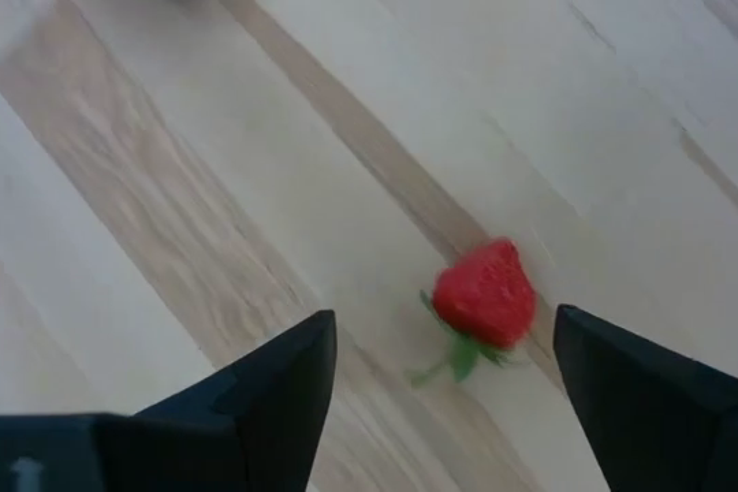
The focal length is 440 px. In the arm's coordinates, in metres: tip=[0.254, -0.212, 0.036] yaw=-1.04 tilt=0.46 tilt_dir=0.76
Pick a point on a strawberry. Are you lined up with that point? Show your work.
Strawberry: pixel (485, 294)
Spot straight below the gripper: (444, 321)
Gap right in the image ≈ 0.012 m
Gap up in the image ≈ 0.008 m
Image right, in the arm's axes = (cos(yaw), sin(yaw)) = (cos(-1.04), sin(-1.04)) = (0.506, -0.862)
Image up, in the arm's axes = (-sin(yaw), cos(yaw)) = (0.862, 0.506)
Move = gap right × image right + gap up × image up = 0.012 × (0.506, -0.862) + 0.008 × (0.862, 0.506) = (0.013, -0.006) m
Goal = tip + move = (0.254, -0.212) + (0.013, -0.006) = (0.267, -0.218) m
Distance to move = √(0.013² + (-0.006)²) = 0.014 m
Lined up (within 0.02 m)? 0.014 < 0.02, so yes
